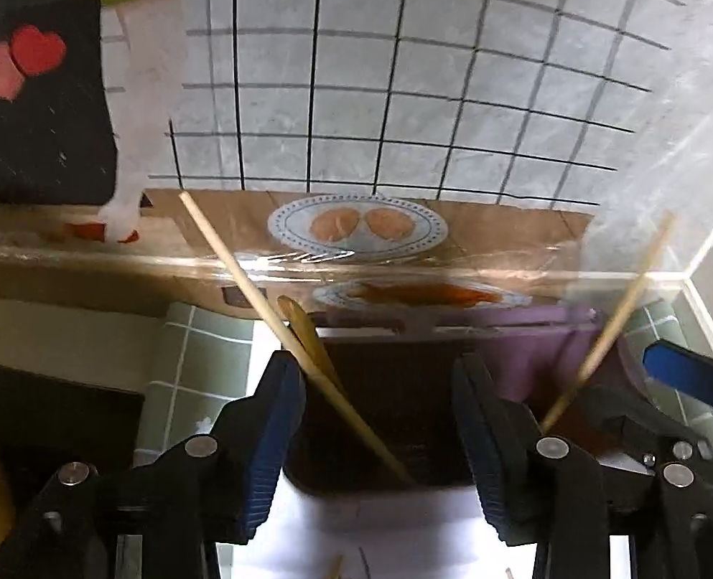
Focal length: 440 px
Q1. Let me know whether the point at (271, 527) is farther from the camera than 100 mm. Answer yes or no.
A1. yes

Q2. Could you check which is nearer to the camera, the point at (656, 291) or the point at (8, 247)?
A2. the point at (8, 247)

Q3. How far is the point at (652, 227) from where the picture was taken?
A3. about 287 mm

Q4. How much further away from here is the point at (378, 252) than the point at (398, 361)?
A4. about 78 mm

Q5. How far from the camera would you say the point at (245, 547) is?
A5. about 224 mm

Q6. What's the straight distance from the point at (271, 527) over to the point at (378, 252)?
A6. about 192 mm

